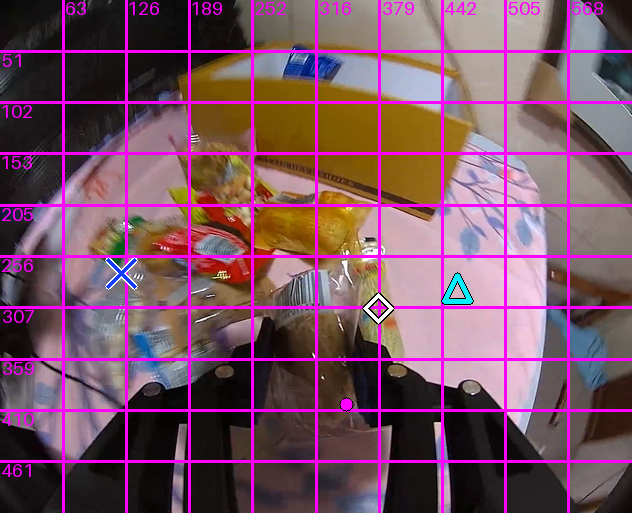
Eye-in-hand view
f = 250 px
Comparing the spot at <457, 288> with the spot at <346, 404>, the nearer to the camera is the spot at <346, 404>.
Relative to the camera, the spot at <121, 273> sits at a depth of 21.7 cm.
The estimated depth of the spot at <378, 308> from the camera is 17.5 cm.
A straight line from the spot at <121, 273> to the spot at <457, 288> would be 34.8 cm long.
